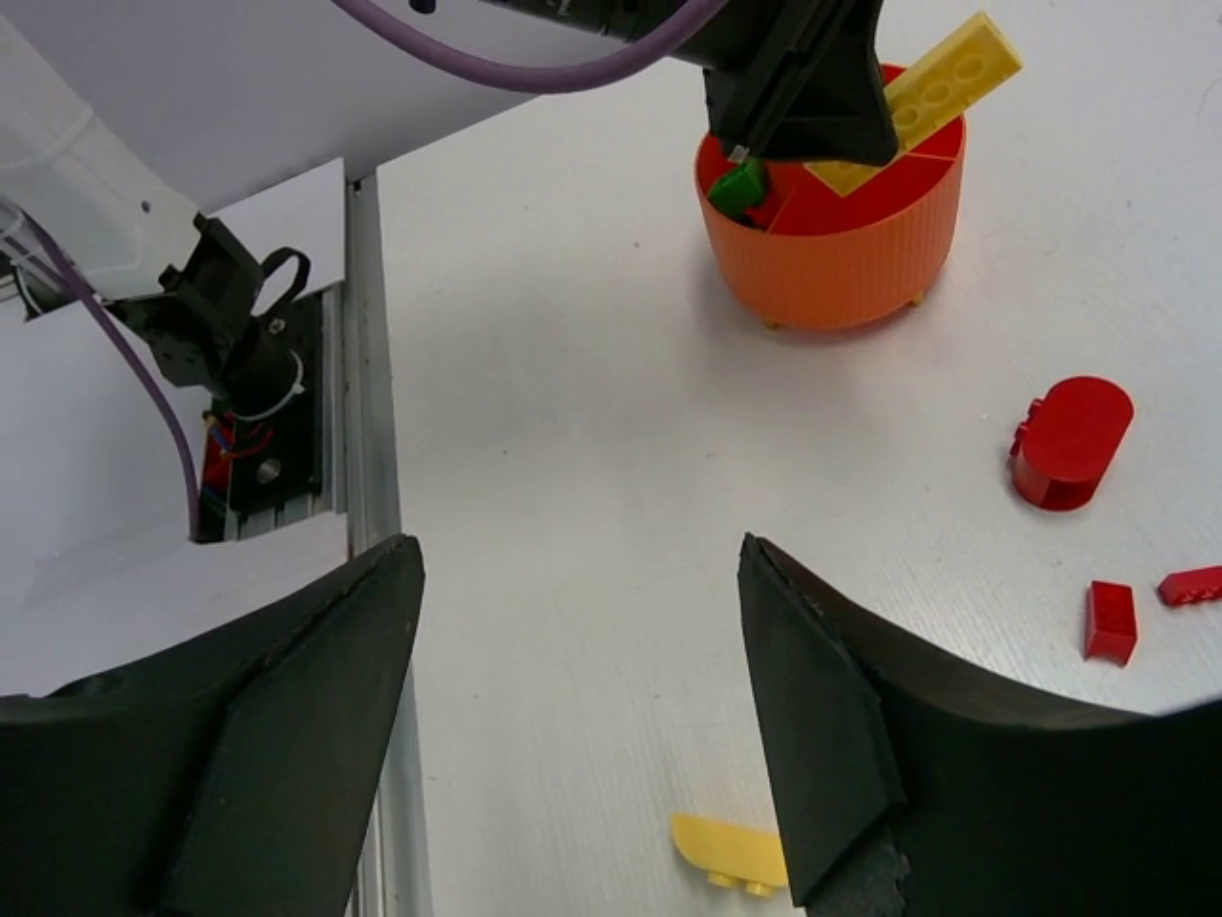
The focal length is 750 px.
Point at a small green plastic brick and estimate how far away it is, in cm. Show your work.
Position in the image: (739, 190)
Opposite edges: (716, 208), (766, 172)
Size in pixels = √((766 - 716)² + (208 - 172)²) = 62 px
Physical size ≈ 3.5 cm
Distance from the camera = focal length · physical size / size in pixels = 750 · 3.5 / 62 = 42.3 cm
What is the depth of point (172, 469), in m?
0.585
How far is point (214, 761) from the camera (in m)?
0.072
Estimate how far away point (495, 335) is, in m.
0.558
